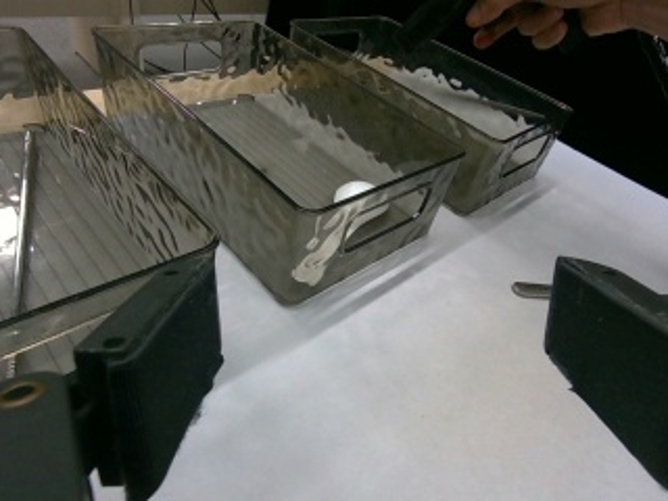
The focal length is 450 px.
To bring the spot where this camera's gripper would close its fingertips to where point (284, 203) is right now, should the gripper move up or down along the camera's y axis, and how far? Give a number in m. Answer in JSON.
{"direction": "up", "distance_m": 0.032}

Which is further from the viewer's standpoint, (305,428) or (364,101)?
(364,101)

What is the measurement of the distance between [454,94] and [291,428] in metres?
0.431

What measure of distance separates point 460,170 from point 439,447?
232 millimetres

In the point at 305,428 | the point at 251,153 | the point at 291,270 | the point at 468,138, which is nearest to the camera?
the point at 305,428

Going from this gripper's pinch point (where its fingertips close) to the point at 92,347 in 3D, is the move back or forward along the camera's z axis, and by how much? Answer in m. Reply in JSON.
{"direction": "back", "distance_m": 0.046}

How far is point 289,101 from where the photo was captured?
1.455 feet

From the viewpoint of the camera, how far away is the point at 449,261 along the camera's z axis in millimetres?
347

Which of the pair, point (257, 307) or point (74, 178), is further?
point (74, 178)

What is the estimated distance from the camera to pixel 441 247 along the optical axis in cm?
35.8

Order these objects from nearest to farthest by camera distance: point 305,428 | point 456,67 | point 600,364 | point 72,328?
1. point 600,364
2. point 72,328
3. point 305,428
4. point 456,67

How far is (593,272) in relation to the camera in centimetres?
8.1

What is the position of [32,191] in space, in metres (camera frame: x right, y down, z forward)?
(-0.203, -0.040, 0.311)

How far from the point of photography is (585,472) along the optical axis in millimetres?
237

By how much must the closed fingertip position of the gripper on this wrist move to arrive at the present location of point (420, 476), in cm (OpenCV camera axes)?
(2.9, 10.3, 10.6)

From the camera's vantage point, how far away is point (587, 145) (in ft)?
2.459

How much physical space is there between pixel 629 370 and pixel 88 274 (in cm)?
27.4

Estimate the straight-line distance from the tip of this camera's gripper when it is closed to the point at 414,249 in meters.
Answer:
0.242

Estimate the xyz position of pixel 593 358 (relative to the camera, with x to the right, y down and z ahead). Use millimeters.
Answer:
(46, 19, 78)

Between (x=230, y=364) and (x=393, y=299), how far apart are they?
0.116 m

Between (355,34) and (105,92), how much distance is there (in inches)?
11.64

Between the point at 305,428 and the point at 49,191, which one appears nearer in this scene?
the point at 305,428

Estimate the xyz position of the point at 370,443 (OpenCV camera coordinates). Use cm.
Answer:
(1.9, 9.7, 22.7)

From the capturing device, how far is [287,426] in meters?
0.226

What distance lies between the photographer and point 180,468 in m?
0.202

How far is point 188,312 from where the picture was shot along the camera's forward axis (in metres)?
0.085

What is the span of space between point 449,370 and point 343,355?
65 mm
